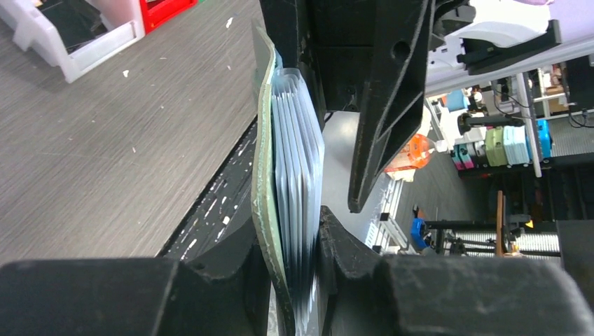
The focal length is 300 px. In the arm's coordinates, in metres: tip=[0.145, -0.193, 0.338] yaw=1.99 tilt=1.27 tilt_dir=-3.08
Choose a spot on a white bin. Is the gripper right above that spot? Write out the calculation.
White bin: at (36, 31)
Going straight down, the gripper lands at: (94, 226)
Gap right in the picture ≈ -0.092 m
Gap up in the picture ≈ 0.184 m
Picture right, in the arm's axes = (cos(yaw), sin(yaw)) = (cos(1.99), sin(1.99)) = (-0.407, 0.913)
Picture up, in the arm's axes = (-sin(yaw), cos(yaw)) = (-0.913, -0.407)
Move = gap right × picture right + gap up × picture up = -0.092 × (-0.407, 0.913) + 0.184 × (-0.913, -0.407) = (-0.131, -0.159) m
New position = tip + move = (0.145, -0.193) + (-0.131, -0.159) = (0.014, -0.352) m
Length of the move = √((-0.131)² + (-0.159)²) = 0.206 m
Lined up (within 0.02 m)? 0.206 ≥ 0.02, so no
